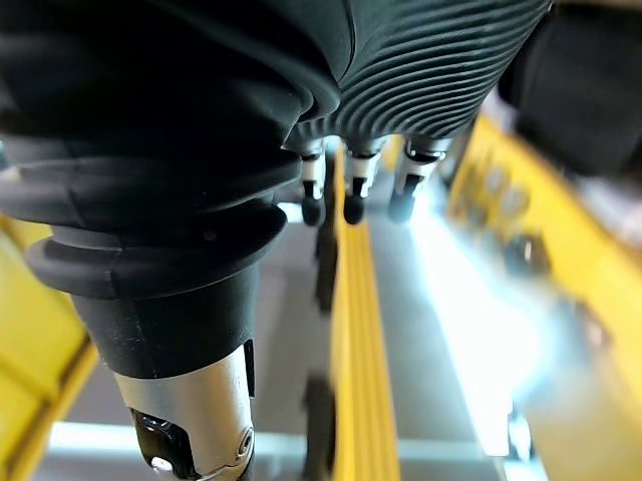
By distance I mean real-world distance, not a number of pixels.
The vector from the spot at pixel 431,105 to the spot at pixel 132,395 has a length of 4 inches.
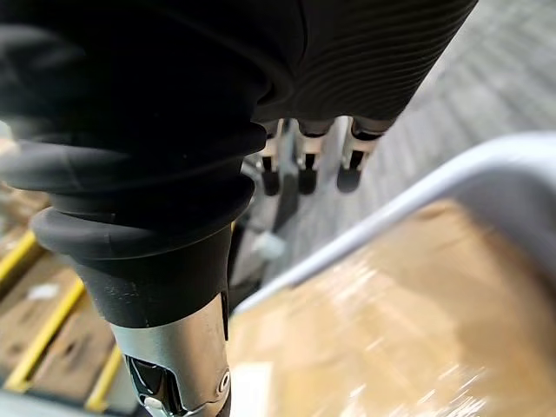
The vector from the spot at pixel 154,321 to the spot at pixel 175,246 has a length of 1 inch.
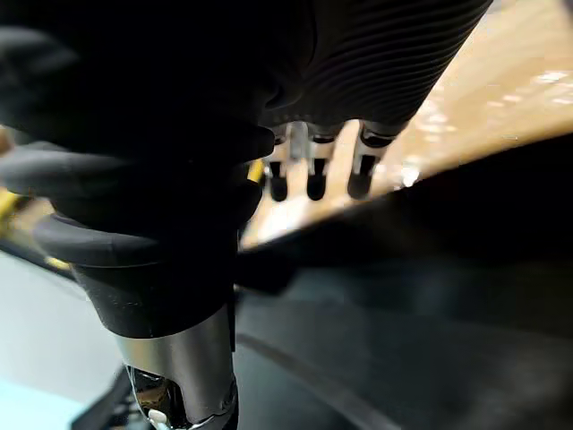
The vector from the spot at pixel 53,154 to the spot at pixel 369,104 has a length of 3 inches.
